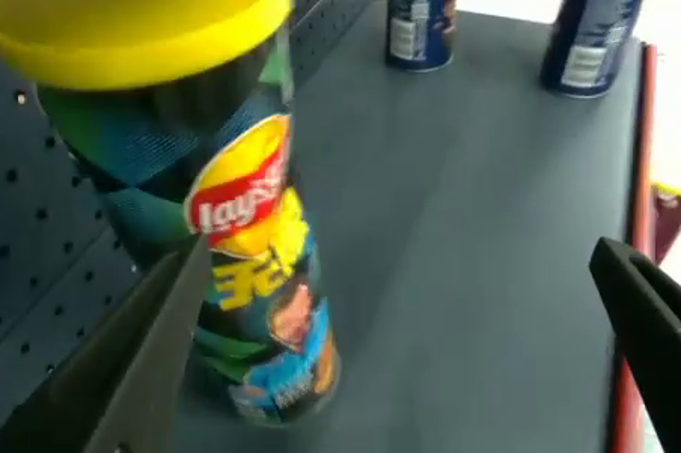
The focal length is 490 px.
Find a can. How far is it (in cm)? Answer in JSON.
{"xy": [597, 18], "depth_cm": 38.2}
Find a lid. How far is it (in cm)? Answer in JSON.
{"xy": [82, 41], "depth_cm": 10.2}
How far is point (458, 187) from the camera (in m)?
0.36
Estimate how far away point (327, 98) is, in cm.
43.9
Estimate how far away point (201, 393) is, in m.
0.27
